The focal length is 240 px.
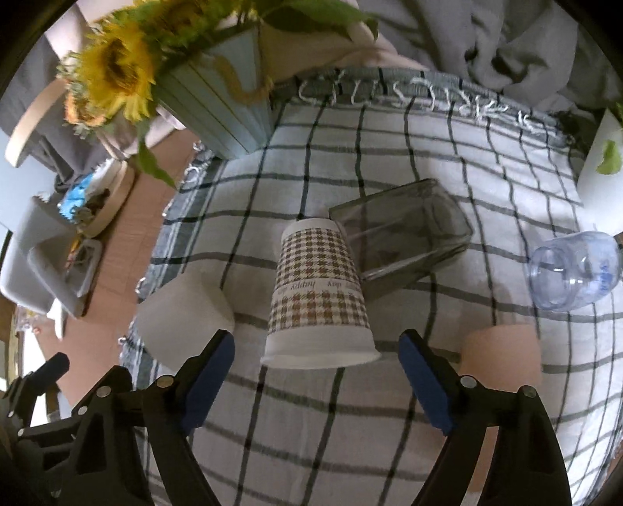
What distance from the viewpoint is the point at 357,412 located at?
15.8 centimetres

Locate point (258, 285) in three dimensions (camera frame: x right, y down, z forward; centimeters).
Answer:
(-5.1, 1.6, 21.2)

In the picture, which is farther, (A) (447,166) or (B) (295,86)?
(B) (295,86)

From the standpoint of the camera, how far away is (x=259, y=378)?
181 millimetres

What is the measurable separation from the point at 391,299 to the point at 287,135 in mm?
252

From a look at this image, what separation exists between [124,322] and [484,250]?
41.9cm

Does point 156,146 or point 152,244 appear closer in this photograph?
point 152,244

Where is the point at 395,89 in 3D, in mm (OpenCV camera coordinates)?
(115, -257, 261)

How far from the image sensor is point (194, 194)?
283mm

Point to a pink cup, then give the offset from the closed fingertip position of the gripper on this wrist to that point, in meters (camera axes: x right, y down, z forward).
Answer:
[503,358], offset (0.112, 0.018, -0.026)

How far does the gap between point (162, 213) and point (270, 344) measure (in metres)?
0.28

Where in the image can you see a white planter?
(604, 164)

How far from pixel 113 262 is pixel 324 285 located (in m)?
0.36

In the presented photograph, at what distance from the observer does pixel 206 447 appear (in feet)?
0.53

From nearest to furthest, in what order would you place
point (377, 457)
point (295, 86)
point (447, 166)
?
point (377, 457) → point (447, 166) → point (295, 86)

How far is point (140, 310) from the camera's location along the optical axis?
15.2 centimetres

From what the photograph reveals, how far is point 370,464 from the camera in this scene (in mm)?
137

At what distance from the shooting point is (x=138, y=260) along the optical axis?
0.880ft

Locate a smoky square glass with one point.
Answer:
[404,229]

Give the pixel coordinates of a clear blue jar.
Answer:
(576, 271)

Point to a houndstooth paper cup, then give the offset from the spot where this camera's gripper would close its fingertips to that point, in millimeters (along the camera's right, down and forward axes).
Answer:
[319, 295], offset (1, -21, 2)

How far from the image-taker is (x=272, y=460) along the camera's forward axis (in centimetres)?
15.0
